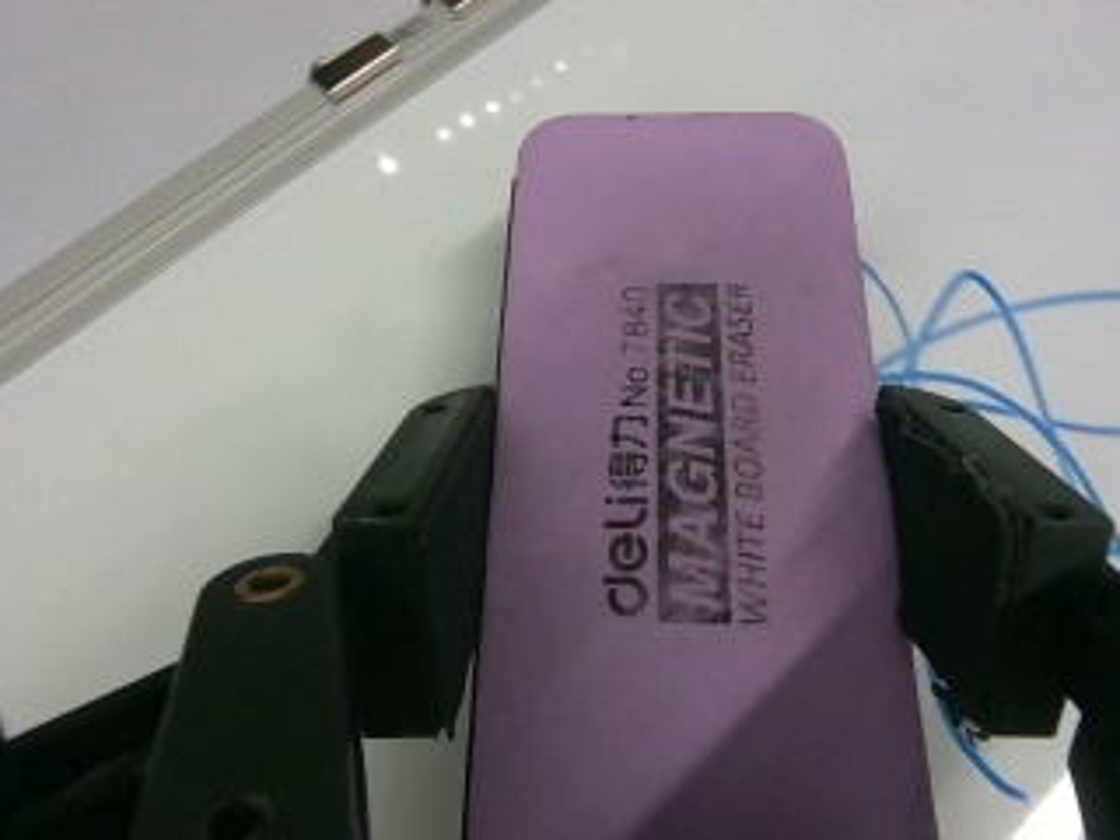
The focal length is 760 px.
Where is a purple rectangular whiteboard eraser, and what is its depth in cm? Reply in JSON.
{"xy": [698, 691], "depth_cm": 7.8}
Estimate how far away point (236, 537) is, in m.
0.125
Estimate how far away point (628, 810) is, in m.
0.075
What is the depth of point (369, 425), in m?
0.132
